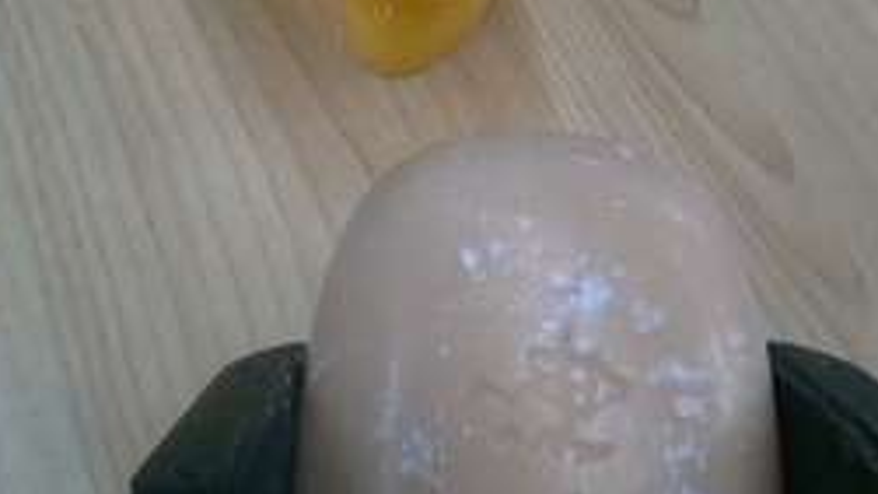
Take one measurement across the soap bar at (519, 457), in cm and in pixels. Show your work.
True size ≈ 4.8 cm
Endpoints: (299, 457), (774, 457)
Apparent size = 774 − 299 = 475 px
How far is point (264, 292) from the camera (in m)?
0.173
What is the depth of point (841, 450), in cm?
7.3
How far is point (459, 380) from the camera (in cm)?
7.2
